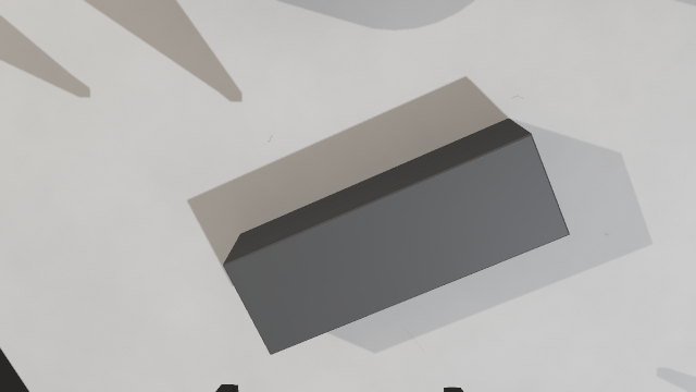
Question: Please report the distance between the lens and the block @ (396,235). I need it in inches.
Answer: 11.1

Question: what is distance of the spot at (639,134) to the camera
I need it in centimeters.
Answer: 31.2

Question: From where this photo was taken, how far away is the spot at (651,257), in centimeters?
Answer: 32.8

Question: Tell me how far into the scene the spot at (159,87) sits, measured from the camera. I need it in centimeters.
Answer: 31.1

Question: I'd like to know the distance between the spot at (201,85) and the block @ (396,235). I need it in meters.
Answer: 0.118

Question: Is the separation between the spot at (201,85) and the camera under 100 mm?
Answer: No

